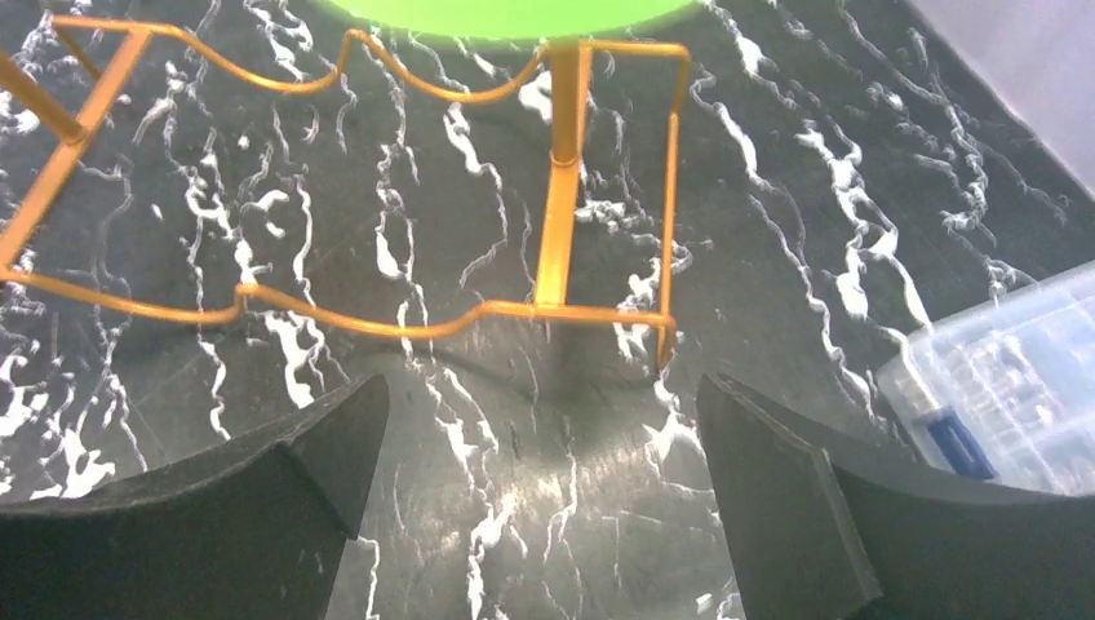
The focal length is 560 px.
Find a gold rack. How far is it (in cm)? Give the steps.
Position in the image: (553, 277)
Edges: (41, 171), (674, 206)
Span in pixels = sqrt((674 - 41)**2 + (206 - 171)**2) = 634 px
True span ~ 31.6 cm
Depth = focal length * true span / span in pixels = 560 * 31.6 / 634 = 27.9 cm
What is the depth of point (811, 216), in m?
0.269
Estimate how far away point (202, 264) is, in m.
0.259
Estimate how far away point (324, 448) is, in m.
0.108
